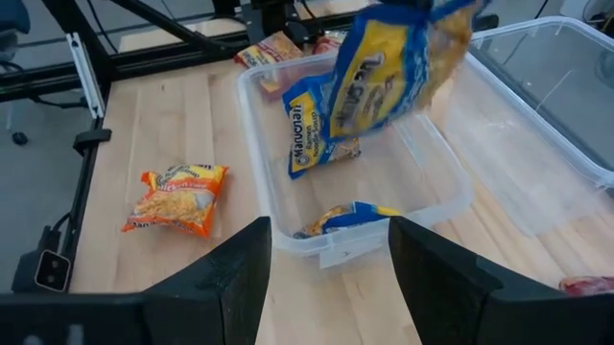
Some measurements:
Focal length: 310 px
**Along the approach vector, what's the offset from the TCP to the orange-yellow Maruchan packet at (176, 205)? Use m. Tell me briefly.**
Around 0.263 meters forward.

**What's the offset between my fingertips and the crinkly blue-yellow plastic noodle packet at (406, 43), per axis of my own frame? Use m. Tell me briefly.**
That's 0.053 meters right, 0.064 meters up and 0.117 meters forward.

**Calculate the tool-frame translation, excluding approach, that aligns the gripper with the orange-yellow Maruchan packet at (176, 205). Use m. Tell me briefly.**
The gripper should go 0.175 meters left and 0.121 meters down.

